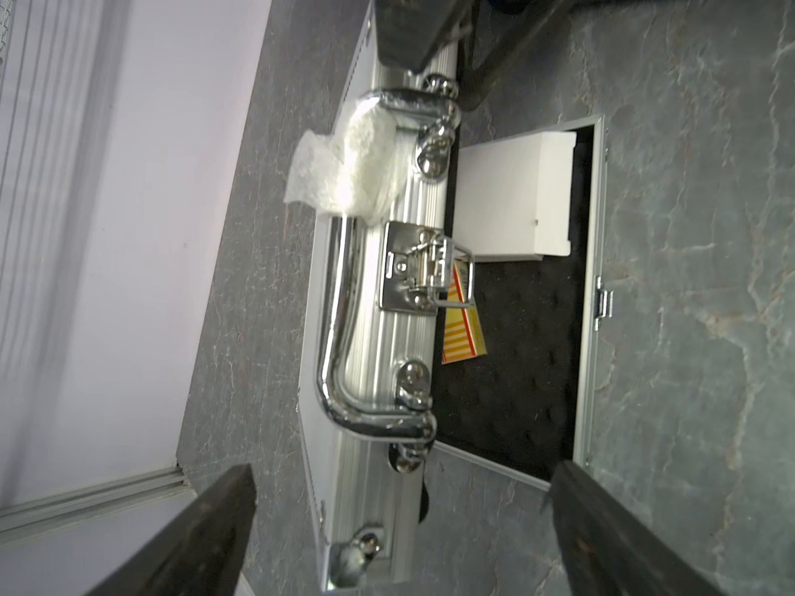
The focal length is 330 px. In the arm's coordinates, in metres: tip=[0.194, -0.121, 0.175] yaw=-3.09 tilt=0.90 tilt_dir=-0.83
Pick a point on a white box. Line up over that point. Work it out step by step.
White box: at (515, 190)
Where the gripper would land: (420, 471)
Offset right in the image ≈ 0.005 m
Offset up in the image ≈ 0.122 m
Image right, in the arm's axes = (cos(yaw), sin(yaw)) = (cos(-3.09), sin(-3.09)) = (-0.999, -0.052)
Image up, in the arm's axes = (-sin(yaw), cos(yaw)) = (0.052, -0.999)
Move = offset right × image right + offset up × image up = 0.005 × (-0.999, -0.052) + 0.122 × (0.052, -0.999) = (0.001, -0.122) m
Target = tip + move = (0.194, -0.121) + (0.001, -0.122) = (0.195, -0.243) m
Distance to move = √(0.001² + (-0.122)²) = 0.122 m
Already lined up (within 0.02 m)? 0.122 ≥ 0.02, so no
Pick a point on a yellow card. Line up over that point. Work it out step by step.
Yellow card: at (464, 336)
Where the gripper would land: (420, 471)
Offset right in the image ≈ -0.050 m (measured parallel to the ground, though from here the point appears right of the landing spot)
Offset up in the image ≈ 0.048 m
Image right, in the arm's axes = (cos(yaw), sin(yaw)) = (cos(-3.09), sin(-3.09)) = (-0.999, -0.052)
Image up, in the arm's axes = (-sin(yaw), cos(yaw)) = (0.052, -0.999)
Move = offset right × image right + offset up × image up = -0.050 × (-0.999, -0.052) + 0.048 × (0.052, -0.999) = (0.052, -0.045) m
Target = tip + move = (0.194, -0.121) + (0.052, -0.045) = (0.246, -0.166) m
Distance to move = √(0.052² + (-0.045)²) = 0.069 m
Already lined up (within 0.02 m)? 0.069 ≥ 0.02, so no
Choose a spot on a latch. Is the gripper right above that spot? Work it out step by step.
Latch: at (423, 271)
Where the gripper would land: (420, 471)
Offset right in the image ≈ 0.008 m
Offset up in the image ≈ 0.057 m
Image right, in the arm's axes = (cos(yaw), sin(yaw)) = (cos(-3.09), sin(-3.09)) = (-0.999, -0.052)
Image up, in the arm's axes = (-sin(yaw), cos(yaw)) = (0.052, -0.999)
Move = offset right × image right + offset up × image up = 0.008 × (-0.999, -0.052) + 0.057 × (0.052, -0.999) = (-0.005, -0.057) m
Target = tip + move = (0.194, -0.121) + (-0.005, -0.057) = (0.189, -0.178) m
Distance to move = √((-0.005)² + (-0.057)²) = 0.057 m
Lined up (within 0.02 m)? 0.057 ≥ 0.02, so no
